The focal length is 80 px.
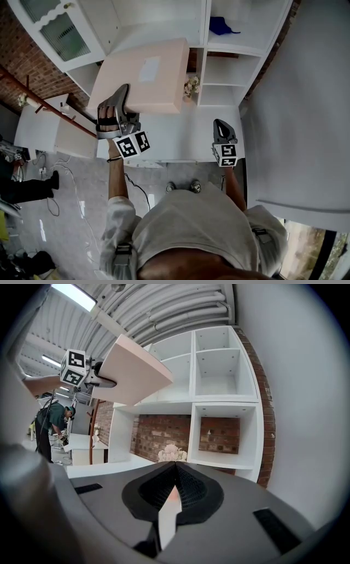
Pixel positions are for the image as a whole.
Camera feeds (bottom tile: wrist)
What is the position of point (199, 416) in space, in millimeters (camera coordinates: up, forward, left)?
(28, 469, -137)

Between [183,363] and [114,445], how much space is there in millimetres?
887

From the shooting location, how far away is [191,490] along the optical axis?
68mm

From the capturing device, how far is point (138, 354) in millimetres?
180

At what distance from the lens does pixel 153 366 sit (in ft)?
0.762

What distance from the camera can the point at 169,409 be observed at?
527 millimetres

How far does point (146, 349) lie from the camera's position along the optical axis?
609 mm

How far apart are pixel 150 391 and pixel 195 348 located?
0.396m

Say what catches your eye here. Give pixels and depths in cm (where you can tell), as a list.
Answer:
- person [47,418]
- open cubbies [221,388]: 54.2 cm
- board [130,369]: 21.8 cm

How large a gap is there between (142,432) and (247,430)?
0.891 metres

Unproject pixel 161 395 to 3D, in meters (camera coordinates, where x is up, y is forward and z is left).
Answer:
(0.240, 0.754, 0.132)

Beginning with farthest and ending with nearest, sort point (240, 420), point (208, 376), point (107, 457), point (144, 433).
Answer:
point (107, 457)
point (144, 433)
point (208, 376)
point (240, 420)

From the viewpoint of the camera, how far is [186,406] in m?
0.434

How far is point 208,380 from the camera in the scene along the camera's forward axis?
59.1 cm

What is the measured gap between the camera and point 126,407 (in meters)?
0.596

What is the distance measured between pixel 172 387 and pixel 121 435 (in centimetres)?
66.4

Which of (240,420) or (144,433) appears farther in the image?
(144,433)

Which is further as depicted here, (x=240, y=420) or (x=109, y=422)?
(x=109, y=422)
